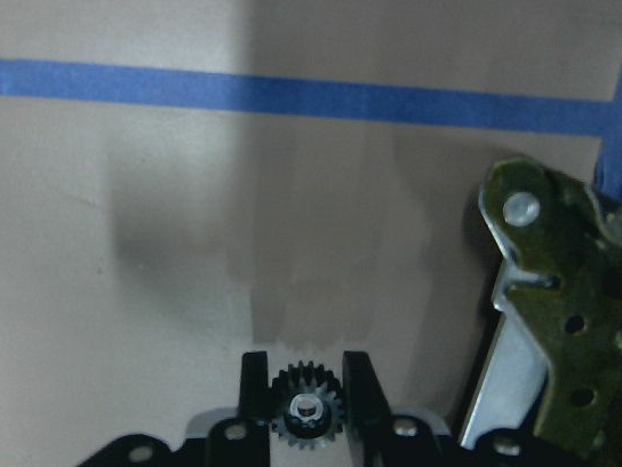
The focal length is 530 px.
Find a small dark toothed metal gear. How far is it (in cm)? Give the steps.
Pixel: (308, 392)
Opposite edges: (276, 405), (342, 405)
Apparent size = 342 - 276 = 66 px
Actual size ≈ 1.8 cm
Depth = focal length · actual size / apparent size = 530 · 1.8 / 66 = 14.5 cm
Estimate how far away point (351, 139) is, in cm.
14.9
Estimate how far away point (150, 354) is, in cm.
17.1
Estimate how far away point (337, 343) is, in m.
0.170
